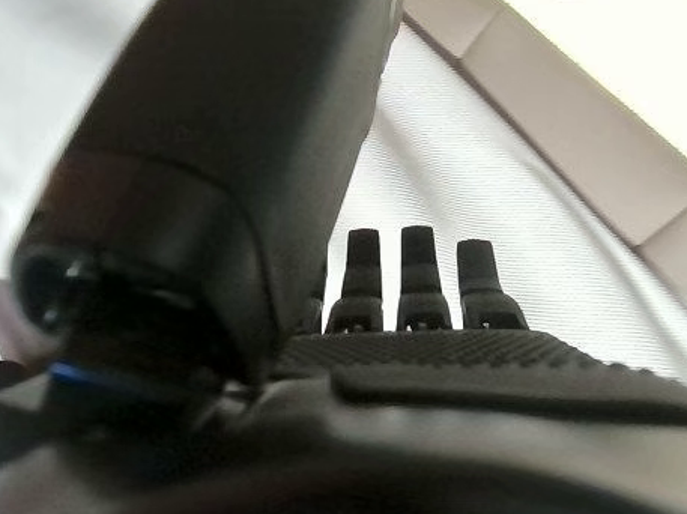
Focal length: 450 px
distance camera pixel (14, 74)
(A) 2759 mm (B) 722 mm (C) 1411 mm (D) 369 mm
D
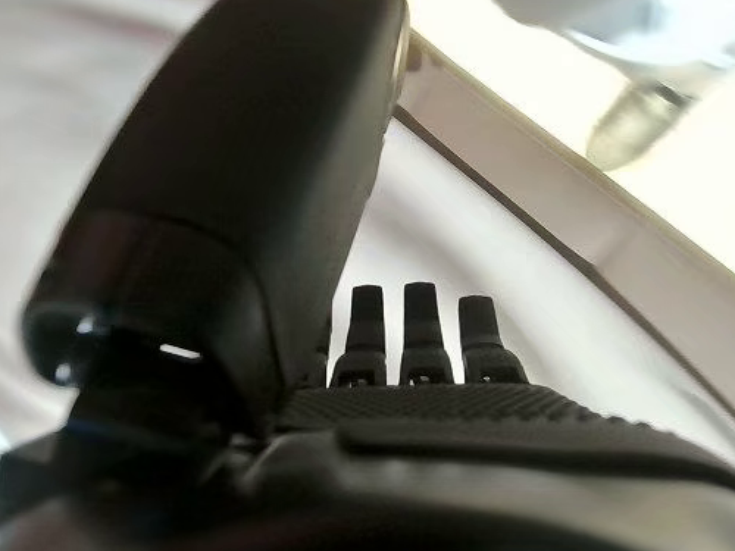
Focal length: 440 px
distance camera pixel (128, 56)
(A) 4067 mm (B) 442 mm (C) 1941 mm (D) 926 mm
B
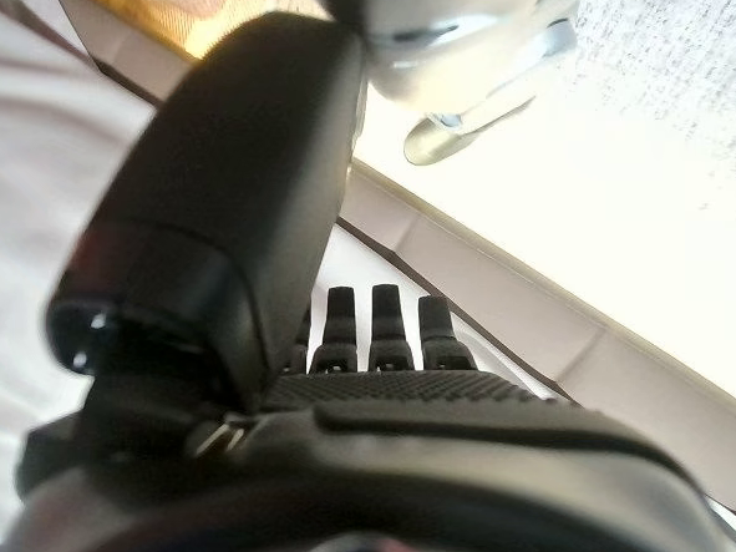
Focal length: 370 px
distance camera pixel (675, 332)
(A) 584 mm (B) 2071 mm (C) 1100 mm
A
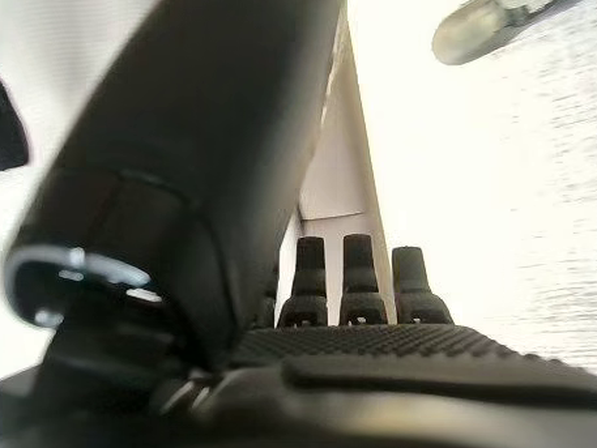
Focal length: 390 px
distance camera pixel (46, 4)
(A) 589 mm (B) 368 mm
B
